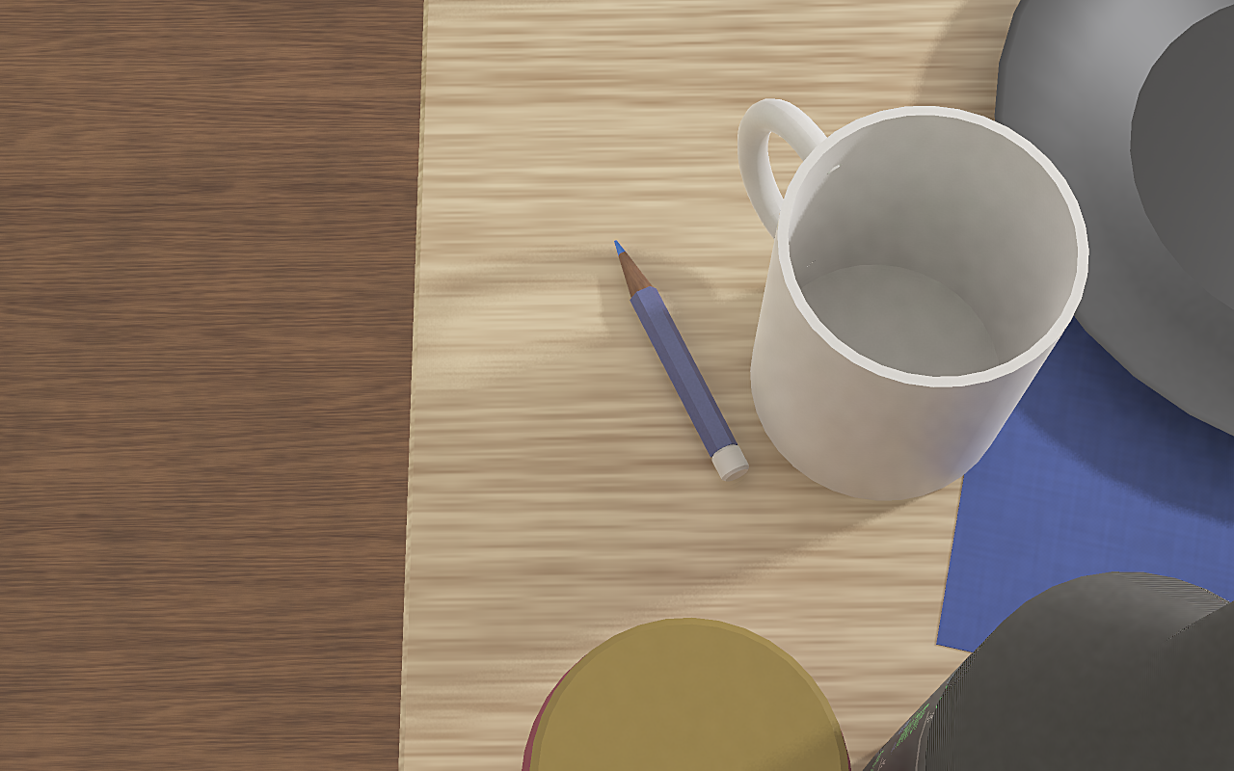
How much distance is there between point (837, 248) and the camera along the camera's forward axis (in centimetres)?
55.8

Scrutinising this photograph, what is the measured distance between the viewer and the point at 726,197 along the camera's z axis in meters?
0.592

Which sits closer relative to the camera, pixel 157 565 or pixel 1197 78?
pixel 1197 78

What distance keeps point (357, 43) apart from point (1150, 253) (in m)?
1.249

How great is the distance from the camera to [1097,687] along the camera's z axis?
304mm

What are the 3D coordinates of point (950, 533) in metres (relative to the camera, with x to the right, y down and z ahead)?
(0.108, 0.048, 0.549)

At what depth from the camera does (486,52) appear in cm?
61.2

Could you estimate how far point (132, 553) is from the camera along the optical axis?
151.8 cm

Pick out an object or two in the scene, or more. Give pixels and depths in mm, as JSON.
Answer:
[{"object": "pencil", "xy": [684, 372], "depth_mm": 558}]

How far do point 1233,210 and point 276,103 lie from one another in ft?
4.092

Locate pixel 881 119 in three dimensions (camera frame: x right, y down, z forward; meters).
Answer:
(0.075, -0.076, 0.481)

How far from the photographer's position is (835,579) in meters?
0.543

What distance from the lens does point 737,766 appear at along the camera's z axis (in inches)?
14.75

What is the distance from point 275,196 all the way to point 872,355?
117.0 centimetres

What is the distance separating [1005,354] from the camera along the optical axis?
55.5cm

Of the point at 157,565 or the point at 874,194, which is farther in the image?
the point at 157,565

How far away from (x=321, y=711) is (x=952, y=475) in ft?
3.367

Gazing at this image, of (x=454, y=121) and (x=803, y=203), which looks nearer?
(x=803, y=203)
